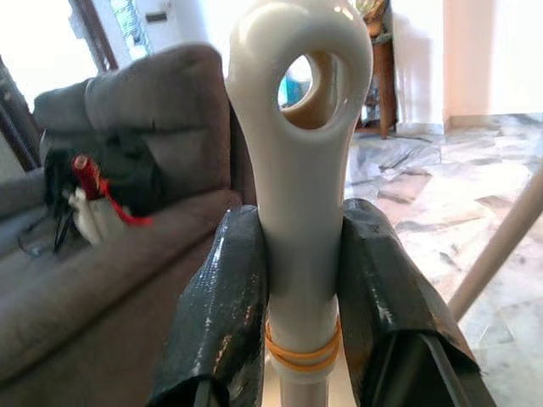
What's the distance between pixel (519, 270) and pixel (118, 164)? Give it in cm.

My estimate is 117 centimeters.

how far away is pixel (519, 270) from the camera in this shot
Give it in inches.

Pixel (519, 270) sits about 40 inches away.

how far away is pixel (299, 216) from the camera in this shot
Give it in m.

Estimated at 0.07 meters.

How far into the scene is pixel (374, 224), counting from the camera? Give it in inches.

It's 3 inches away.

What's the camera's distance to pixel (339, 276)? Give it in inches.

The depth is 3 inches.

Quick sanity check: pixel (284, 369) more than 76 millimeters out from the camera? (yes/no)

Yes

